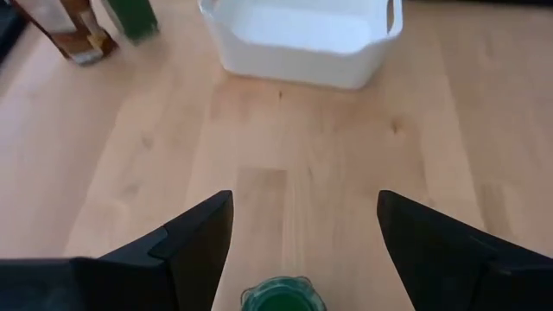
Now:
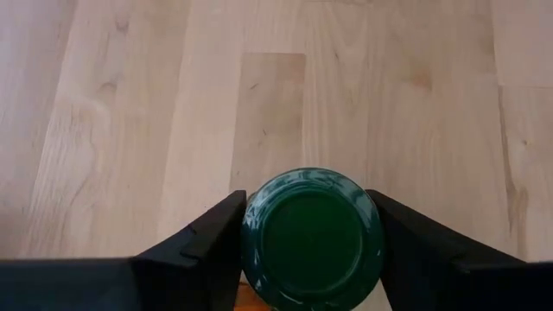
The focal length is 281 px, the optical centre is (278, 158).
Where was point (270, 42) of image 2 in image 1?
[260, 160]
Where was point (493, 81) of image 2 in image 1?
[426, 196]
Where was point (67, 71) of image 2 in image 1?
[99, 176]
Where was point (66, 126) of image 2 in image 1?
[92, 221]
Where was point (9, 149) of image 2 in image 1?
[40, 240]
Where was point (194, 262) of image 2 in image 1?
on the gripper
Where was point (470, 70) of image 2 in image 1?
[409, 187]
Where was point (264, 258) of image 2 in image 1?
moved
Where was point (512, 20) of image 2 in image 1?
[435, 151]
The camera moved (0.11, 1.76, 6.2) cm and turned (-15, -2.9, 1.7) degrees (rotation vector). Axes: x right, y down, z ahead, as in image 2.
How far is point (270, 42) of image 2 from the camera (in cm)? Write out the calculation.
Match in image 1: (260, 160)
Lens distortion: small
Corrected for the turn = (260, 160) rotated by (15, 2.9, -1.7) degrees = (273, 85)
Shift in y = 85 - 42 = 43 px
Pixels from centre = 85 - 158 = -73 px
Depth = (focal length × move down - pixels from centre × move ahead) / shift = (281 × 1.76 - (-73) × 6.2) / 43 = (494.56 - (-452.6)) / 43 = 947.16 / 43 = 22.0 cm
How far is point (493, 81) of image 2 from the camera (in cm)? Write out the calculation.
Match in image 1: (426, 196)
Lens distortion: small
Corrected for the turn = (426, 196) rotated by (15, 2.9, -1.7) degrees = (445, 117)
Shift in x = 445 - 493 = -48 px
Pixels from centre = 445 - 278 = 167 px
Depth = (focal length × move right - pixels from centre × move ahead) / shift = (281 × 0.11 - 167 × 6.2) / (-48) = (30.91 - 1035.4) / (-48) = -1004.49 / (-48) = 20.9 cm
